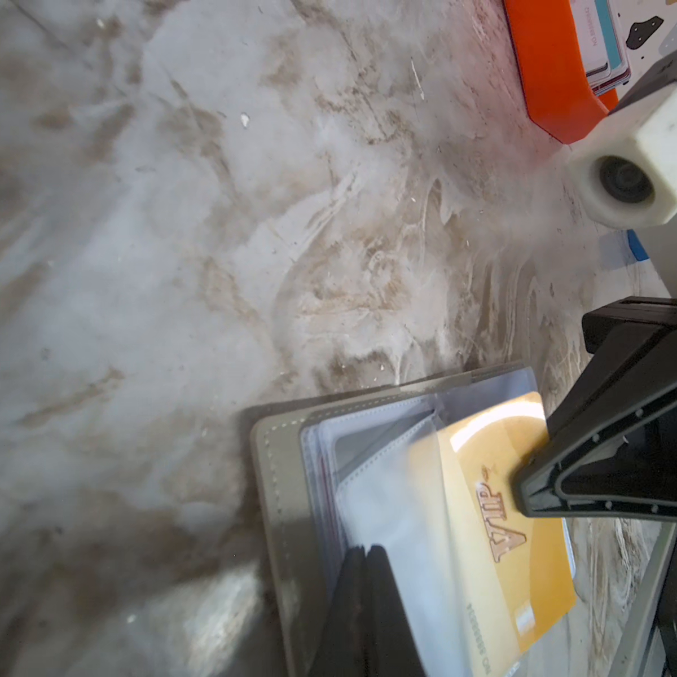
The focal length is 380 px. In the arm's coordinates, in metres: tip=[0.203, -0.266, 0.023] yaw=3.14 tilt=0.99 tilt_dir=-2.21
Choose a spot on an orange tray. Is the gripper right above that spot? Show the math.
Orange tray: at (565, 106)
Going straight down, the gripper lands at: (337, 569)
Error right in the image ≈ 0.181 m
Error up in the image ≈ 0.252 m
Image right, in the arm's axes = (cos(yaw), sin(yaw)) = (cos(3.14), sin(3.14)) = (-1.000, 0.002)
Image up, in the arm's axes = (-sin(yaw), cos(yaw)) = (-0.002, -1.000)
Move = error right × image right + error up × image up = 0.181 × (-1.000, 0.002) + 0.252 × (-0.002, -1.000) = (-0.182, -0.252) m
Goal = tip + move = (0.203, -0.266) + (-0.182, -0.252) = (0.021, -0.518) m
Length of the move = √((-0.182)² + (-0.252)²) = 0.311 m
Lined up (within 0.02 m)? 0.311 ≥ 0.02, so no
